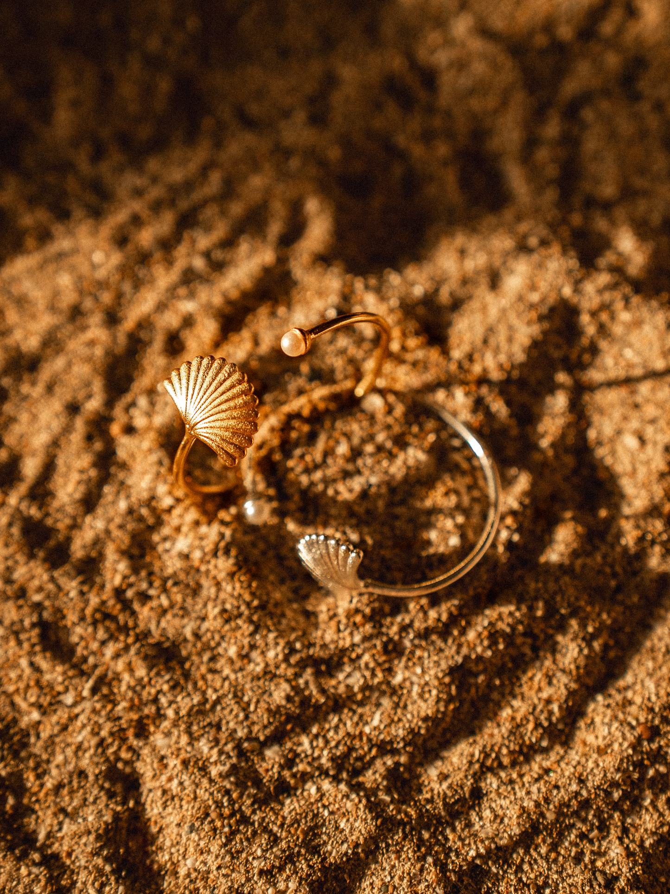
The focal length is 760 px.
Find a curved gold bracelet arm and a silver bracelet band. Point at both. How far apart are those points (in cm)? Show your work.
Curved gold bracelet arm: pixel (308, 335), depth ~ 6.6 cm
Silver bracelet band: pixel (349, 558), depth ~ 6.8 cm
Difference across the image ~ 2.0 cm
Depth difference = 6.8 - 6.6 = 0.2 cm
Total distance = sqrt(difference across the image**2 + depth difference**2) = sqrt(2.0**2 + 0.2**2) = 2.0 cm
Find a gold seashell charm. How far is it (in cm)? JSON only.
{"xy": [213, 412], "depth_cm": 6.8}
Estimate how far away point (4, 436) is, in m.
0.081
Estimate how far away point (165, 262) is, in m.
0.088
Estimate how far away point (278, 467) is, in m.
0.077
